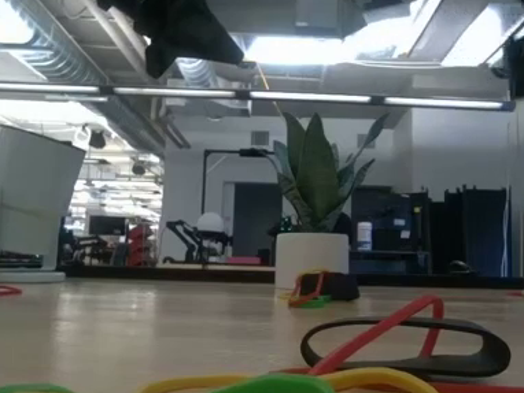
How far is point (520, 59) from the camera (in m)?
0.329
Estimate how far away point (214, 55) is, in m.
0.442
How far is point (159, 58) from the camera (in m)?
0.513
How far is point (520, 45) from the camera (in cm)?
32.0
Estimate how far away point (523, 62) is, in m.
0.328
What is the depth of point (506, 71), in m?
0.345
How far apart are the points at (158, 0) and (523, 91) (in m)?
0.325
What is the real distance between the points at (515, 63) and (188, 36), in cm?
28.1
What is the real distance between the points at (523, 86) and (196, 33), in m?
0.288
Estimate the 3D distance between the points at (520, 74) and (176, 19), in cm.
29.6
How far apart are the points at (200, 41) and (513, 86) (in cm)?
27.7
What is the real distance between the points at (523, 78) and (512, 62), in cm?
1.9
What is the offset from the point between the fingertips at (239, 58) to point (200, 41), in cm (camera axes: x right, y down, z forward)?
-3.4, -0.7, -2.4
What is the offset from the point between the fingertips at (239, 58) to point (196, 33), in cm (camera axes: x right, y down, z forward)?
-3.7, -1.4, -2.7
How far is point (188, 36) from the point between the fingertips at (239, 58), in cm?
5.3
